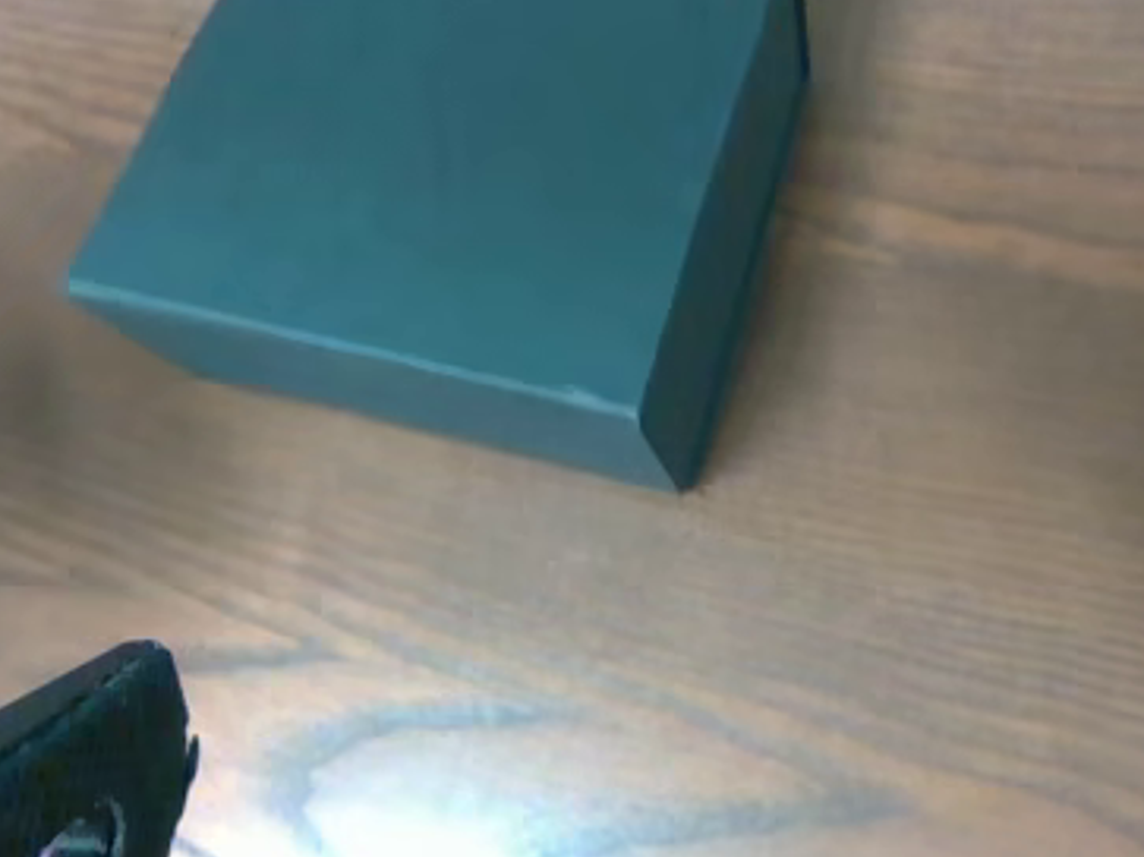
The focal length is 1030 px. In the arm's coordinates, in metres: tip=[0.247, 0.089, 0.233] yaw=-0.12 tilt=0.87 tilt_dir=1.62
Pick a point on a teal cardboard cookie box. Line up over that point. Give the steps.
Teal cardboard cookie box: pixel (427, 234)
Where the gripper would land: (820, 779)
Gap right in the image ≈ -0.104 m
Gap up in the image ≈ 0.149 m
Image right, in the arm's axes = (cos(yaw), sin(yaw)) = (cos(-0.12), sin(-0.12)) = (0.993, -0.120)
Image up, in the arm's axes = (-sin(yaw), cos(yaw)) = (0.120, 0.993)
Move = gap right * image right + gap up * image up = -0.104 * (0.993, -0.120) + 0.149 * (0.120, 0.993) = (-0.085, 0.160) m
New position = tip + move = (0.247, 0.089) + (-0.085, 0.160) = (0.162, 0.249) m
Length of the move = sqrt((-0.085)^2 + 0.160^2) = 0.181 m
Lined up before moving (within 0.02 m)? 0.181 >= 0.02, so no
